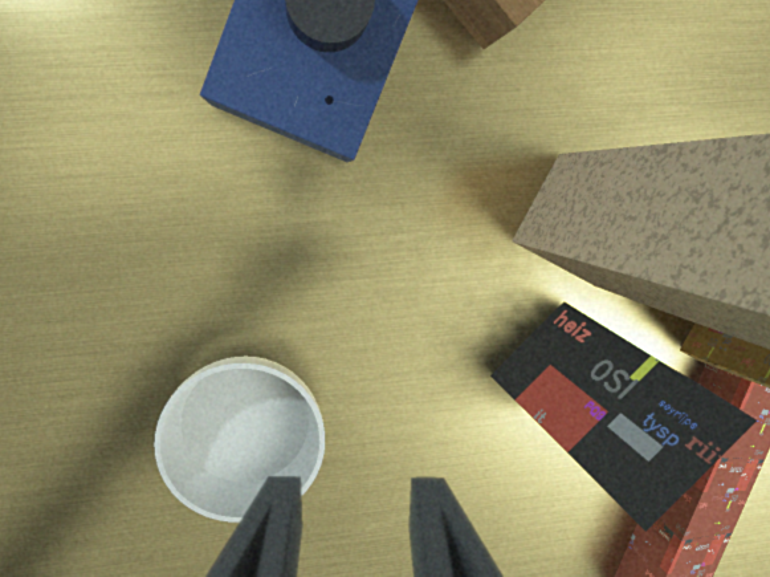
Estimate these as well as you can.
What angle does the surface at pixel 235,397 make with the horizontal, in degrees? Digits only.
0
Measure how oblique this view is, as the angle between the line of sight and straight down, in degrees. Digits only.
14
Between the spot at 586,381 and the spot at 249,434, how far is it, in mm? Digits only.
179
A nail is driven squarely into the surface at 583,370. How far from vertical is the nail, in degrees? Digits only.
75
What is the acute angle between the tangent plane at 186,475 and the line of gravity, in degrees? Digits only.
12
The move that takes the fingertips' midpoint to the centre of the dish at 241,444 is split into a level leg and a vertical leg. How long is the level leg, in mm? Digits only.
83
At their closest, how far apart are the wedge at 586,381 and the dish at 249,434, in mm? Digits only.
101
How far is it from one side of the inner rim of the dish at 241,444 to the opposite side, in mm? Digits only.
78
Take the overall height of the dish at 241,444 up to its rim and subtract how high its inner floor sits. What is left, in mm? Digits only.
26
